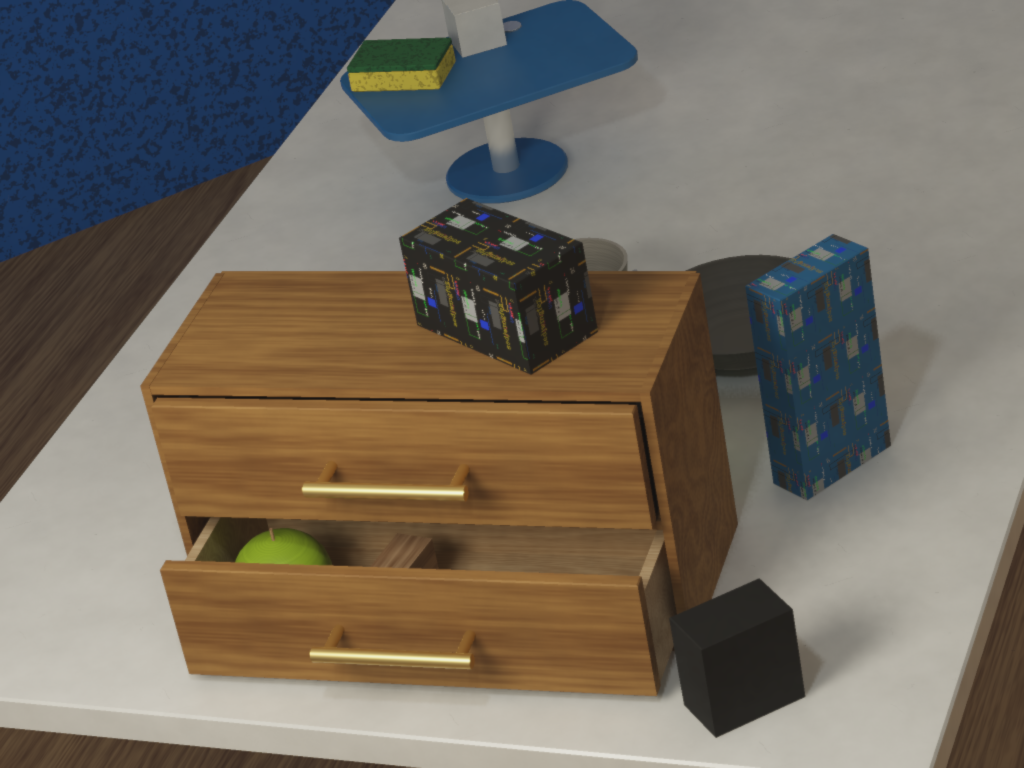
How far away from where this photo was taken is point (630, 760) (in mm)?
2018

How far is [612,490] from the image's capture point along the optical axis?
2028 millimetres

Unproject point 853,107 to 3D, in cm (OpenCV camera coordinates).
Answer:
(32.3, -26.1, 276.6)

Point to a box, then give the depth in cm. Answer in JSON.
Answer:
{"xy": [499, 285], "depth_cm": 200.6}

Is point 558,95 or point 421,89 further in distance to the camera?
point 558,95

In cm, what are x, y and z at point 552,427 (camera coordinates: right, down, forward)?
(2.8, 3.0, 201.1)

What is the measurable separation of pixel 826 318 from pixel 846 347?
0.124 ft

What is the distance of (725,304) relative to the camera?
2482 millimetres

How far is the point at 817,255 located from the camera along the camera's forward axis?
2.189 metres

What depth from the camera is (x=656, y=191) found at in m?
2.691

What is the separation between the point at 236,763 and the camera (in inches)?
141.23

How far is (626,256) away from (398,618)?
19.13 inches

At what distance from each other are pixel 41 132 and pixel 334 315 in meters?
2.691

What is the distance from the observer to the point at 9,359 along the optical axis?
14.839 ft

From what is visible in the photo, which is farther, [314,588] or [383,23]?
[383,23]

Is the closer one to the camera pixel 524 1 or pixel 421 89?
pixel 421 89

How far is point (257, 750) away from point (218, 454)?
0.220m

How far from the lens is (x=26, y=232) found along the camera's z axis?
15.746 feet
